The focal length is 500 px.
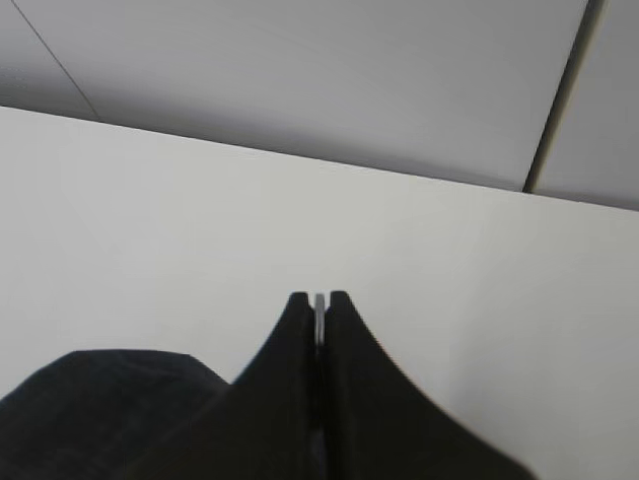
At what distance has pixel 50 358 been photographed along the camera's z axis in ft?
1.063

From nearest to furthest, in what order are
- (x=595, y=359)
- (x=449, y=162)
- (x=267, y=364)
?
(x=267, y=364), (x=595, y=359), (x=449, y=162)

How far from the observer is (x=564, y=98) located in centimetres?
29.2

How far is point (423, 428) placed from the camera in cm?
6.8

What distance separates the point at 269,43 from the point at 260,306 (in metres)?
0.175

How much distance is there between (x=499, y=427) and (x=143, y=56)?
14.04 inches

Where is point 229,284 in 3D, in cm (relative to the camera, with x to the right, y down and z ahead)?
(-6.0, 3.0, 33.4)

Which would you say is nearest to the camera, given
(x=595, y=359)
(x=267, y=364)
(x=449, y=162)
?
(x=267, y=364)

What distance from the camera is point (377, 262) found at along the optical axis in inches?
12.96

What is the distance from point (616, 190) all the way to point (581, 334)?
0.376 feet

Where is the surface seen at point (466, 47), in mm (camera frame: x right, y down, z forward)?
(84, -110, 282)

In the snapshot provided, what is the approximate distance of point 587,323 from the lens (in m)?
0.293

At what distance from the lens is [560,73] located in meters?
0.278

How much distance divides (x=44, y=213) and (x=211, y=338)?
0.176 metres

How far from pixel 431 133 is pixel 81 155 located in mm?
279

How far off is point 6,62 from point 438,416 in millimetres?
529

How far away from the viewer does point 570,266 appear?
31.1cm

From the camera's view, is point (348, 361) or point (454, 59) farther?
point (454, 59)

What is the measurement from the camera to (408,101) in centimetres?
33.6

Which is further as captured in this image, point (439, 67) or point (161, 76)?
point (161, 76)

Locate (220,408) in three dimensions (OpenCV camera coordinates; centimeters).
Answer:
(-1.4, 2.5, 7.4)

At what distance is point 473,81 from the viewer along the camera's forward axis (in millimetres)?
303
